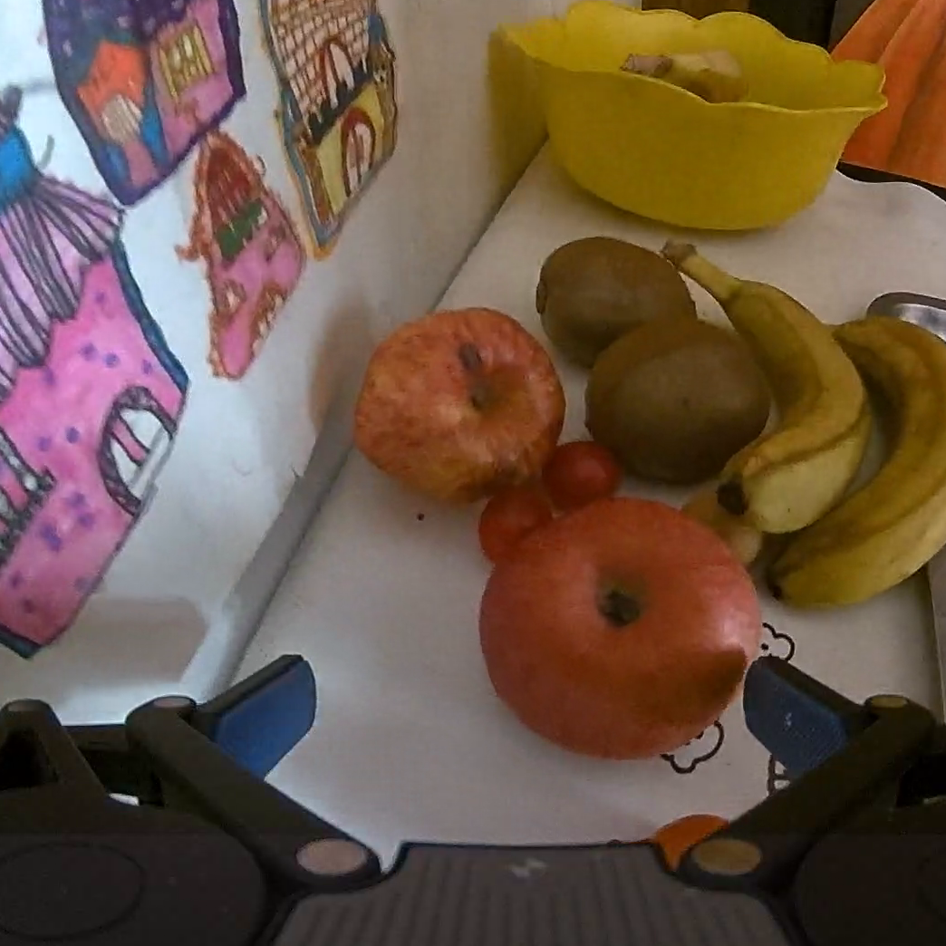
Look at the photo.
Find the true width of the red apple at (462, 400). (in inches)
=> 2.5 in
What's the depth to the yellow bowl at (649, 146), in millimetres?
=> 290 mm
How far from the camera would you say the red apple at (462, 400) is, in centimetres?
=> 19.3 cm
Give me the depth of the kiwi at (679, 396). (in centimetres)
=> 21.4 cm
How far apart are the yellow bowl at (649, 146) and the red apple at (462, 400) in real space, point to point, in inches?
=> 7.4 in
